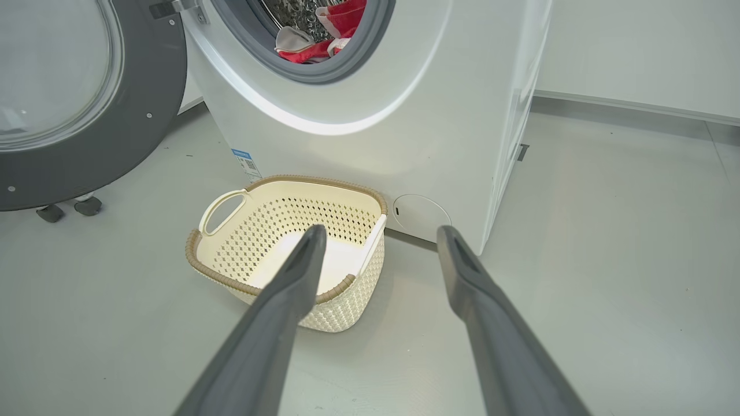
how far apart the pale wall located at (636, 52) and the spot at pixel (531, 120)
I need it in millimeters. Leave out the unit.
266
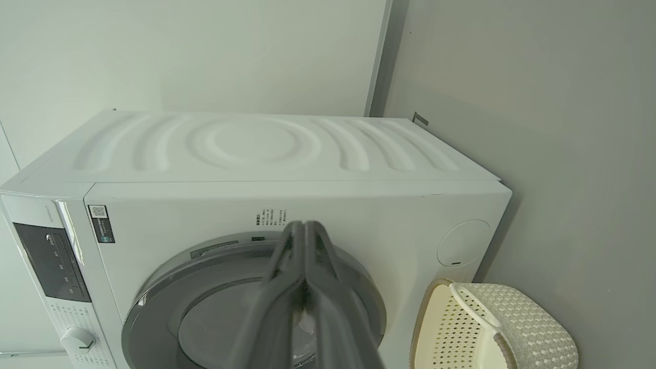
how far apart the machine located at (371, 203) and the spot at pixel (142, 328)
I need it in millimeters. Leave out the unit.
423
